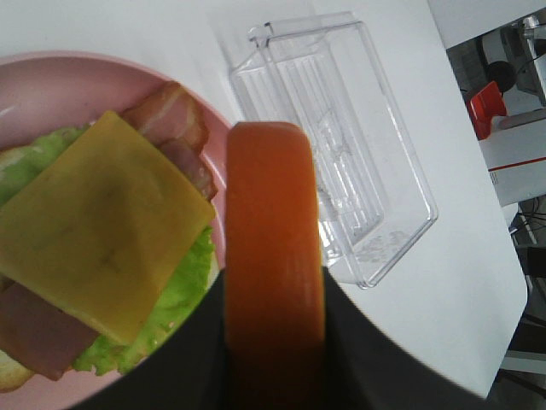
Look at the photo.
Question: I want to know how far the spot at <281, 105> is from the camera. A rough figure will do. Don't use digits.
Answer: Twenty-eight centimetres

Question: Estimate the real-world distance between the spot at <367, 269> and the spot at <425, 296>. A rough figure will do. Don't use digits.
Answer: Sixteen centimetres

Question: Between the spot at <329, 241> and the spot at <44, 339>, which is further from where the shot was taken?
Answer: The spot at <329, 241>

Question: What's the distance from my viewpoint to the spot at <211, 73>? A rough figure will do. Don't use digits.
Answer: Thirty centimetres

Question: Estimate the camera's range to the spot at <176, 175>. A rough figure will do. Don't use digits.
Answer: Twenty-two centimetres

